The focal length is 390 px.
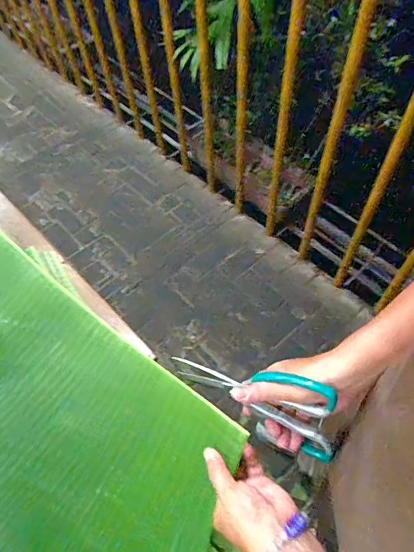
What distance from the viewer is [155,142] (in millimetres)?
2176

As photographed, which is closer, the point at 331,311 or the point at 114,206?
the point at 331,311

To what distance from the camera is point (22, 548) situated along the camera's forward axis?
464 mm

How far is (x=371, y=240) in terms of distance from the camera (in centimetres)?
158.5

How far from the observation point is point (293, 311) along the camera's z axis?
153.0cm

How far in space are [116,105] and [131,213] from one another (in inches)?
29.09

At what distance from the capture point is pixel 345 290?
1582 millimetres

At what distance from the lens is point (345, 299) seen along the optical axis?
1.570m

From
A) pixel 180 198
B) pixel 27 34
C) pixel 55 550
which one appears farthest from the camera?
pixel 27 34

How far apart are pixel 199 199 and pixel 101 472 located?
143.0 cm

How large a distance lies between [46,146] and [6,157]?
0.753 ft

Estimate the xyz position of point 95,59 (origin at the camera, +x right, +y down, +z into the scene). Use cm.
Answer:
(-56.3, -109.7, 199.7)

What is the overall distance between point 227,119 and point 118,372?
1364mm

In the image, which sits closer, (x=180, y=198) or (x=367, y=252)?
(x=367, y=252)

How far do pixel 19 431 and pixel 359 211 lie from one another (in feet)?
4.842

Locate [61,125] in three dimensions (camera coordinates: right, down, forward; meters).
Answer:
(-0.783, -0.809, 2.121)

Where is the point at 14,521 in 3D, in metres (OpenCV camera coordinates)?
(-0.235, 0.300, 0.481)

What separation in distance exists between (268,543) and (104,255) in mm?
1463

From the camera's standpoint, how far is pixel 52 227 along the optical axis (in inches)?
68.62

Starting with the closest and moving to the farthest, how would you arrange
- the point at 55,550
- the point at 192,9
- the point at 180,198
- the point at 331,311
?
the point at 55,550, the point at 192,9, the point at 331,311, the point at 180,198

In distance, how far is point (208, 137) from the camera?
5.805 feet

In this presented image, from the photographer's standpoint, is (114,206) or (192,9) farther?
(114,206)

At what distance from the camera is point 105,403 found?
574mm
